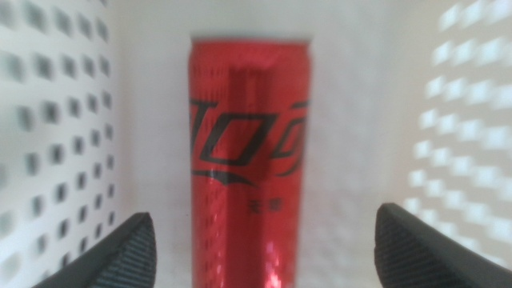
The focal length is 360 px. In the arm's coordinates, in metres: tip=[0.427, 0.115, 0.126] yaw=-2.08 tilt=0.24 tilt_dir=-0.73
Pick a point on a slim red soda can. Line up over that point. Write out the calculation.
Slim red soda can: pixel (249, 152)
Spot straight below the gripper: (259, 198)
Gap right in the picture ~ -0.004 m
Gap up in the picture ~ 0.022 m
Picture right, in the arm's axes = (cos(yaw), sin(yaw)) = (cos(-2.08), sin(-2.08)) = (-0.487, -0.873)
Picture up, in the arm's axes = (-sin(yaw), cos(yaw)) = (0.873, -0.487)
Move = gap right * picture right + gap up * picture up = -0.004 * (-0.487, -0.873) + 0.022 * (0.873, -0.487) = (0.021, -0.007) m
Target = tip + move = (0.427, 0.115) + (0.021, -0.007) = (0.448, 0.108) m
Distance to move = sqrt(0.021**2 + (-0.007)**2) = 0.022 m
Lined up already (within 0.02 m)? 0.022 >= 0.02, so no
